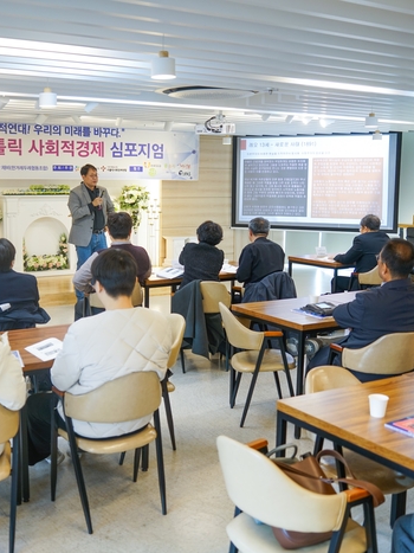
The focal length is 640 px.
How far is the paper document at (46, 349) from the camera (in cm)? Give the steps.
Opposite edges: (30, 353), (62, 341)
True span ≈ 17.9 cm
Apparent span = √((62 - 30)² + (353 - 341)²) = 34 px
Depth = focal length · true span / apparent span = 640 · 17.9 / 34 = 336.9 cm
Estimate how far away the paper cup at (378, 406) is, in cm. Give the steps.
Opposite edges: (378, 393), (378, 418)
True span ≈ 9.2 cm
Apparent span = 418 - 393 = 25 px
Depth = focal length · true span / apparent span = 640 · 9.2 / 25 = 235.5 cm
